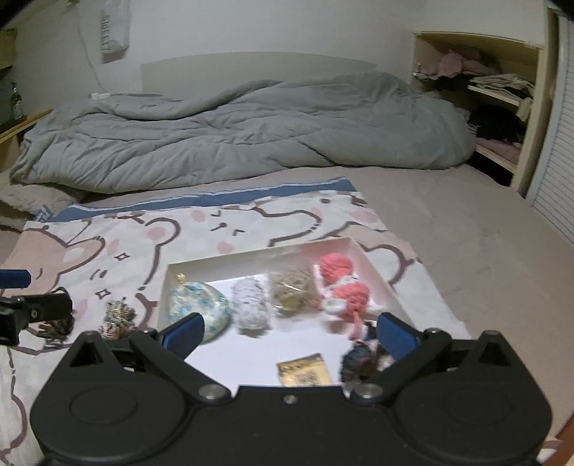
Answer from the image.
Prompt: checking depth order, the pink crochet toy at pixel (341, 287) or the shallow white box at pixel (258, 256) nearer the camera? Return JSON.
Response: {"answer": "pink crochet toy"}

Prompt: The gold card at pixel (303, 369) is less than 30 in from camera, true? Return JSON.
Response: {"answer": true}

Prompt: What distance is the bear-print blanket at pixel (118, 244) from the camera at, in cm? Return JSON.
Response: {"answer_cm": 49.2}

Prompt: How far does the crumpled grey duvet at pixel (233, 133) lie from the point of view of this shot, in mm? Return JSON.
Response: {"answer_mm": 817}

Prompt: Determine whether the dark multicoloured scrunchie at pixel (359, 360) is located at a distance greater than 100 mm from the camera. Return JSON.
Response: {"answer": true}

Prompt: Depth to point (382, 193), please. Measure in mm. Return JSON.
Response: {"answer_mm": 710}

